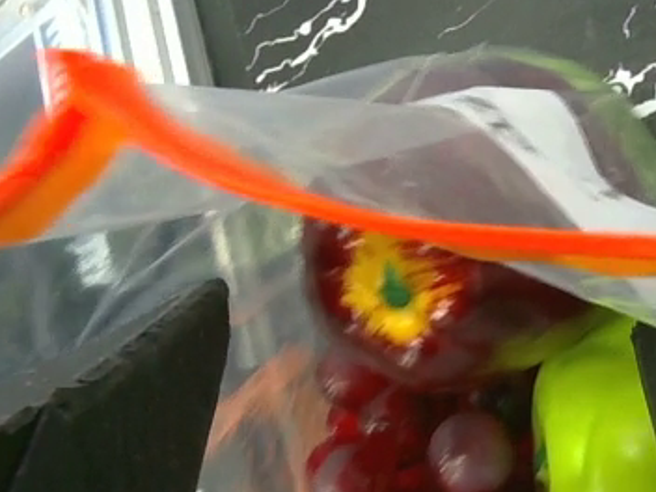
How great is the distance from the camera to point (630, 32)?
11.13 inches

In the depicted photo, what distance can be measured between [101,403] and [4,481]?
21 millimetres

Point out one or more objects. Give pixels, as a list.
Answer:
- fake food [425, 304]

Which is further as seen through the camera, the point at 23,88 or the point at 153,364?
the point at 23,88

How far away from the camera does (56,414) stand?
9.0 cm

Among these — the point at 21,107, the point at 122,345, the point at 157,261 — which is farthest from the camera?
the point at 21,107

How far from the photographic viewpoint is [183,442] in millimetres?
130

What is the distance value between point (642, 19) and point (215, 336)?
0.751 feet

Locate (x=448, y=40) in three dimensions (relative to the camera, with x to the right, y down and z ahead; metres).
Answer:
(0.057, -0.097, 0.336)

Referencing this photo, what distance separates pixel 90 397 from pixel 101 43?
0.436 m

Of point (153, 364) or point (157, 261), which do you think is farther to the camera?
point (157, 261)

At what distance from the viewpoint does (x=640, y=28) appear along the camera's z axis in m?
0.281

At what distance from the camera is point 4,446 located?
0.261ft

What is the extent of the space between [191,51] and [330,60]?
0.355 feet

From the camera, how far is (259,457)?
0.379 m

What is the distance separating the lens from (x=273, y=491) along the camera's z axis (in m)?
0.374

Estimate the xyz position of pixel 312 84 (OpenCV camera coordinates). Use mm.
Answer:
(-8, -84, 382)

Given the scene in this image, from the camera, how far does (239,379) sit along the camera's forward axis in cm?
38.9
